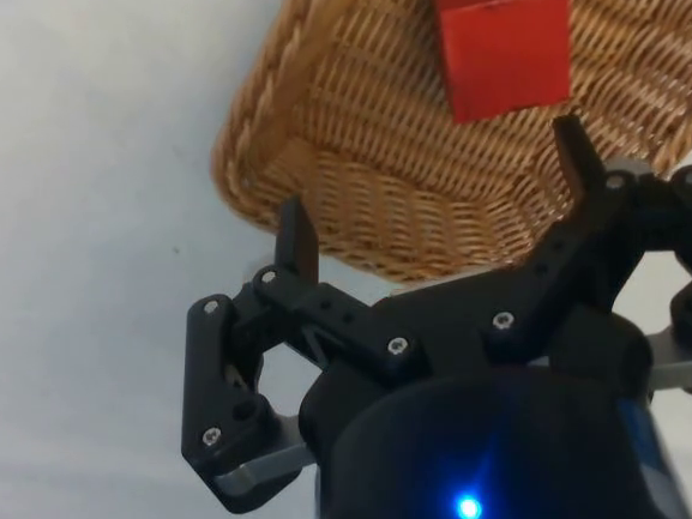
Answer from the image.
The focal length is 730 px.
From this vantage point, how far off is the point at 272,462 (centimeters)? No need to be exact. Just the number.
15
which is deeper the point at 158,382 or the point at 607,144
point at 158,382
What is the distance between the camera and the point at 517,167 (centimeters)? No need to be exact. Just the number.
40
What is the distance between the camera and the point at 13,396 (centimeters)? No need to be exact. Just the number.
52
